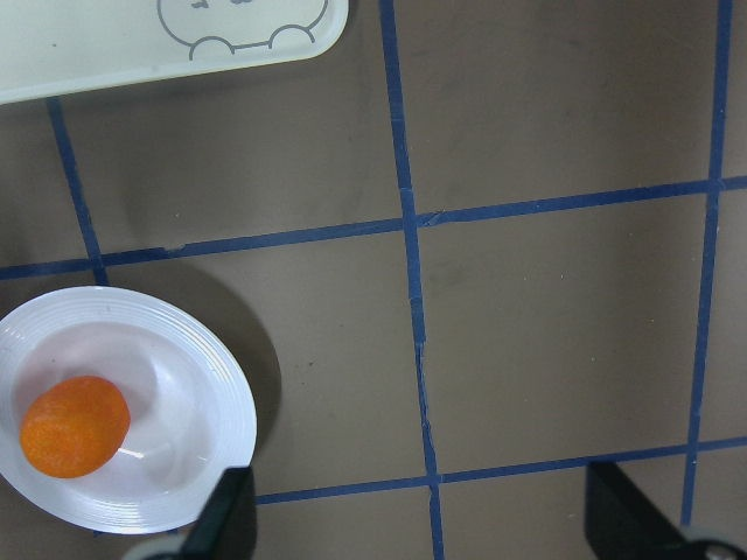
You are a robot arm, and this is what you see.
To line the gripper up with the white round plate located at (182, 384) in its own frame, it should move 17.3 cm to the left and 6.0 cm down.
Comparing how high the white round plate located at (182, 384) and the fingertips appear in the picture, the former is higher.
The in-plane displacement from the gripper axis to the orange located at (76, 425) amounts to 23.1 cm to the left and 7.4 cm down.
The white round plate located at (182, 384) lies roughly 33.7 cm from the fingertips.
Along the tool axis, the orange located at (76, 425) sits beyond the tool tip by 22.7 cm.
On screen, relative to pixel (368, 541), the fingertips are higher.
